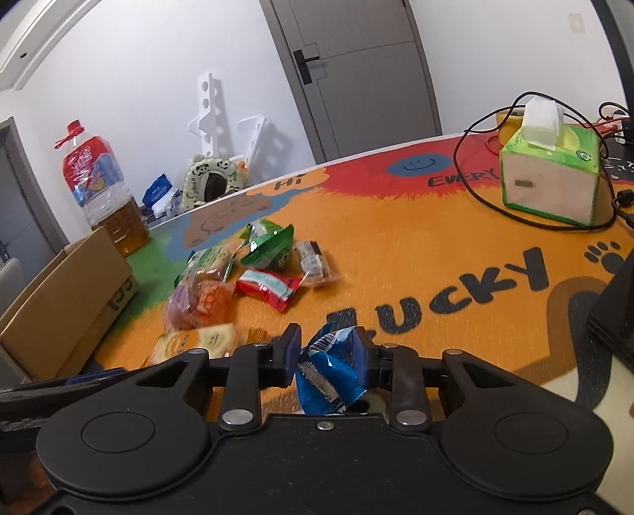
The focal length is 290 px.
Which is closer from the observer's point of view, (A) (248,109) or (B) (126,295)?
(B) (126,295)

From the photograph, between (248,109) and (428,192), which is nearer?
(428,192)

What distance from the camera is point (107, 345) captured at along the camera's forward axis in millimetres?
260

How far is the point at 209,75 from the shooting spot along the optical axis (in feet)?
4.844

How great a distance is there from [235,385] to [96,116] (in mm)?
2549

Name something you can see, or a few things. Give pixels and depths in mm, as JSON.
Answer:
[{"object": "dark blue snack packet", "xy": [331, 372], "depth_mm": 118}]

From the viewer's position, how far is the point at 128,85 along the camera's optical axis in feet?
4.812

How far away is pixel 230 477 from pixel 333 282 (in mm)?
203

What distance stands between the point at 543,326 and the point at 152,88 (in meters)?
2.256

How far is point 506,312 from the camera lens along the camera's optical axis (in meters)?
0.161

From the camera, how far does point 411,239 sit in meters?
0.255

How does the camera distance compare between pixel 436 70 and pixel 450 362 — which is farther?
pixel 436 70

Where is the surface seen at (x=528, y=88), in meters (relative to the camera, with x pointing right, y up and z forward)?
(0.683, 0.580, 0.691)

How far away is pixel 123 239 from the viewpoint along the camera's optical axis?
1.555ft

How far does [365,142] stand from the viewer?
181.1 centimetres

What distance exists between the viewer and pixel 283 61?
1499 millimetres

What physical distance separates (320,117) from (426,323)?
180.9cm

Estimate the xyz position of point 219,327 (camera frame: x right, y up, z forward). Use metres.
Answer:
(-0.074, -0.046, 0.195)
